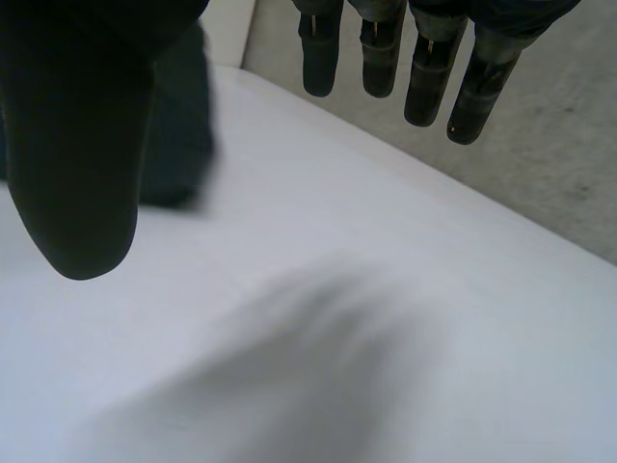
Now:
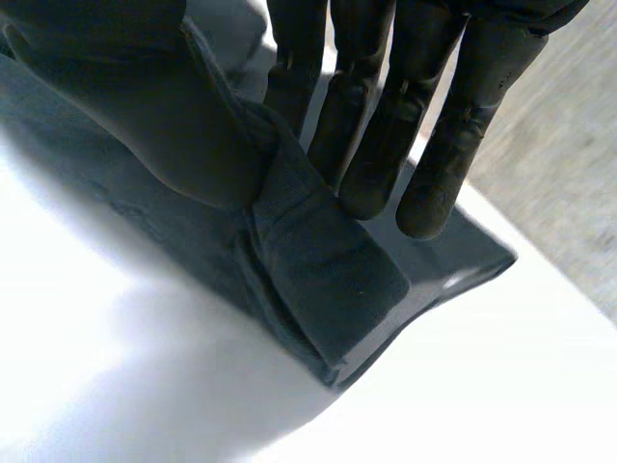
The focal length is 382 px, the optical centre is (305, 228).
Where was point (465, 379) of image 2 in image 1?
[488, 330]
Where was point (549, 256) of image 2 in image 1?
[537, 218]
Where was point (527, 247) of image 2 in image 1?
[515, 215]
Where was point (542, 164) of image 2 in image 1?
[506, 140]
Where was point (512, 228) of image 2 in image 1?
[497, 202]
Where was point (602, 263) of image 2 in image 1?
[584, 212]
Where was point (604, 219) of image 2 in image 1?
[573, 173]
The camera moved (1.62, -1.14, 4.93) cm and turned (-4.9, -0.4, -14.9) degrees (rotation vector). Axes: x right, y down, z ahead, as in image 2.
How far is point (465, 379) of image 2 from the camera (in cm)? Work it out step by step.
Match in image 1: (488, 330)
Lens distortion: small
Without the rotation = (488, 330) rotated by (4.9, 0.4, 14.9) degrees = (459, 339)
Disparity in y = 339 - 379 = -40 px
Pixels from centre = 339 - 228 = 111 px
Depth = (focal length * move down - pixels from centre * move ahead) / disparity = (382 * (-1.14) - 111 * 4.93) / (-40) = (-435.48 - 547.23) / (-40) = -982.71 / (-40) = 24.6 cm
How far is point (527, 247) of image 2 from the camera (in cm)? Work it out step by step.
Match in image 1: (515, 215)
Lens distortion: small
Without the rotation = (515, 215) rotated by (4.9, 0.4, 14.9) degrees = (519, 238)
Disparity in y = 238 - 247 = -9 px, too small to triangulate
Estimated depth ≈ 54.2 cm
